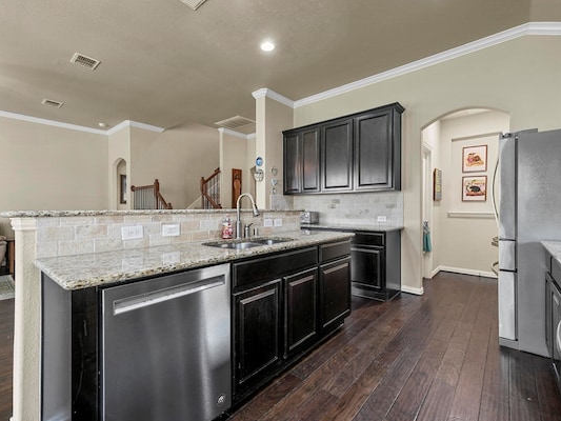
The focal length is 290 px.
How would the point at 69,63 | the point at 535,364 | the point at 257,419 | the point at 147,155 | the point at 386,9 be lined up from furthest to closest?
1. the point at 147,155
2. the point at 69,63
3. the point at 386,9
4. the point at 535,364
5. the point at 257,419

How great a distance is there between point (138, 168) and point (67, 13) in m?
4.02

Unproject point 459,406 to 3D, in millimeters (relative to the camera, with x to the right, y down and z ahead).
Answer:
(1045, 1151, 1742)

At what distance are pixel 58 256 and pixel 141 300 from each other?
65 cm

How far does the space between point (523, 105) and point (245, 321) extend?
352cm

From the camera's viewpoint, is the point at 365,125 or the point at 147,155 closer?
the point at 365,125

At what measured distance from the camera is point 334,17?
9.02ft

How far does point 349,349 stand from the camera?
238 centimetres

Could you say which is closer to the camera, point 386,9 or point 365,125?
point 386,9

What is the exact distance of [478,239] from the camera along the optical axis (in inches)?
191

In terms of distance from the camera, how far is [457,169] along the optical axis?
202 inches

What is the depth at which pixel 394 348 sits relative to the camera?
2.41 m

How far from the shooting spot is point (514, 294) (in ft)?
7.82

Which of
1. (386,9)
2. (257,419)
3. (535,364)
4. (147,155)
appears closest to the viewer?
(257,419)

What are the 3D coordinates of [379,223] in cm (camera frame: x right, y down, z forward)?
(139, 18, 413)

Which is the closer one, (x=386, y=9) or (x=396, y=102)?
(x=386, y=9)

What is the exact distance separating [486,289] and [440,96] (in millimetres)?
2622

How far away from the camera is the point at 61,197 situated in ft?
19.9

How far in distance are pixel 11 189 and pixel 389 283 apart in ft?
23.3

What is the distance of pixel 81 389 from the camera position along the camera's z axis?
3.46 ft

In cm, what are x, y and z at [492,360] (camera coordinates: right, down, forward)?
(158, 112, 224)

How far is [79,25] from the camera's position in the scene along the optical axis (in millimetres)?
2772

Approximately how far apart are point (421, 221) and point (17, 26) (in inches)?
199
